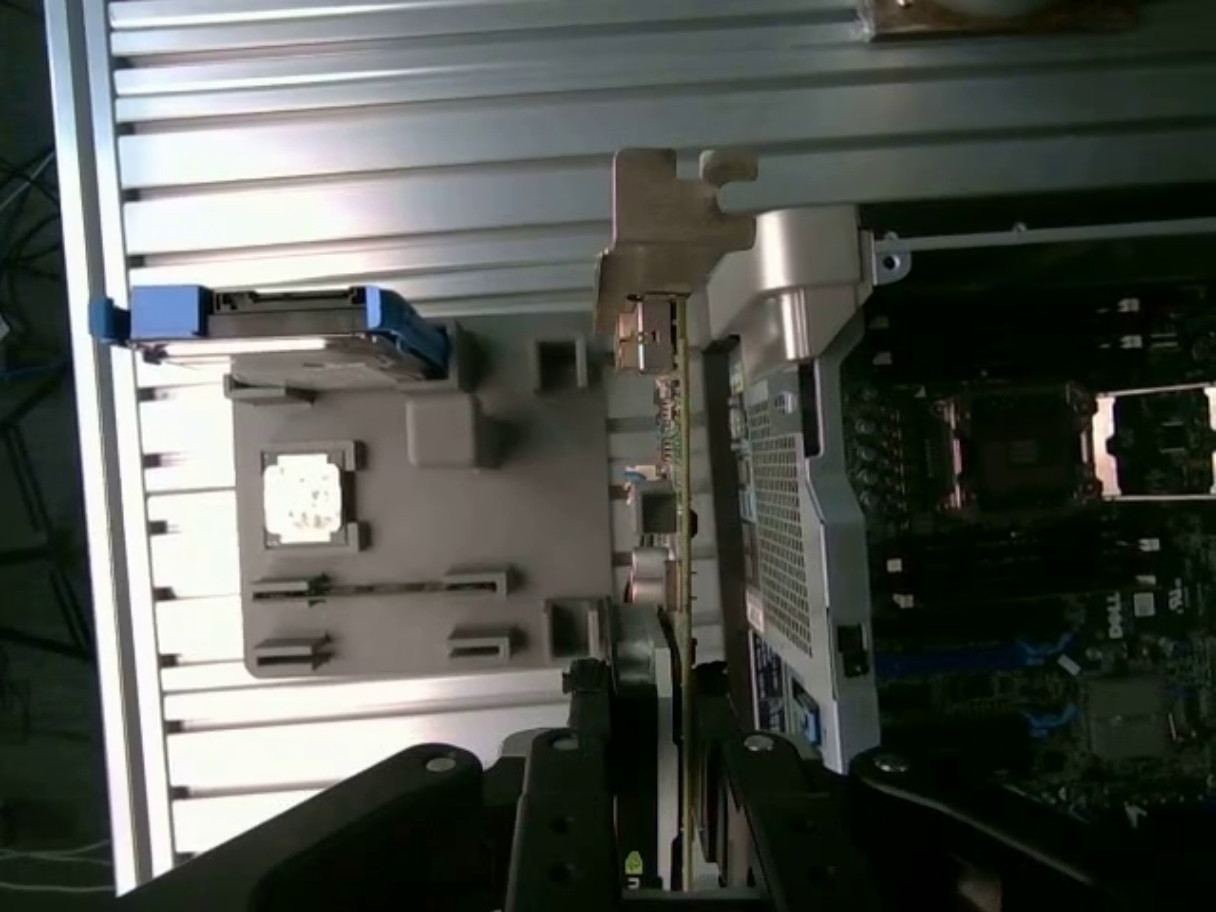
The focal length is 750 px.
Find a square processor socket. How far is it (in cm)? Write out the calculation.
Location: (1019, 441)
Edges: (950, 456), (1088, 444)
Size in the image = sqrt((1088 - 950)**2 + (456 - 444)**2) = 139 px
True size ~ 8.1 cm
Depth = focal length * true size / size in the image = 750 * 8.1 / 139 = 43.7 cm
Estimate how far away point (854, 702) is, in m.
0.28
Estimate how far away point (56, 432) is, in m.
1.26
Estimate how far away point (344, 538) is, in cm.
42.8
